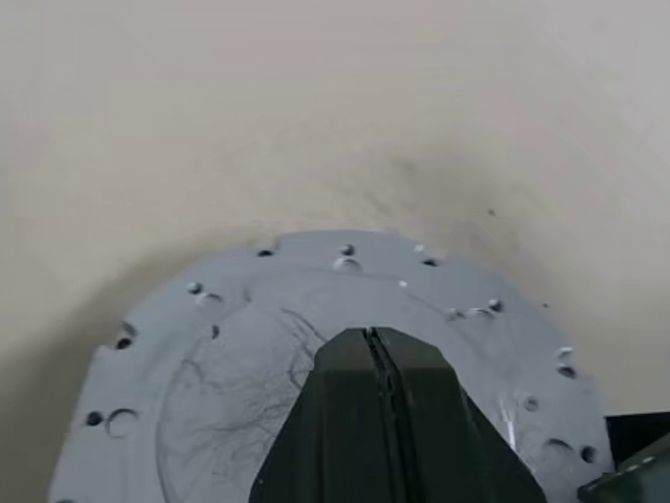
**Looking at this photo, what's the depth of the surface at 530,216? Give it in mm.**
Approximately 203 millimeters.

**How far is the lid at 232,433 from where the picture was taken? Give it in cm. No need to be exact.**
Approximately 10 centimeters.

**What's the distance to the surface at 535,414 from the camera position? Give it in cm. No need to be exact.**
Approximately 11 centimeters.

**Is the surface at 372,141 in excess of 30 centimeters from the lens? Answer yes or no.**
No.

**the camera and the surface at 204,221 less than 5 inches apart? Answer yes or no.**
No.

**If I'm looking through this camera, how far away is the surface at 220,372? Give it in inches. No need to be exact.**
Approximately 4 inches.

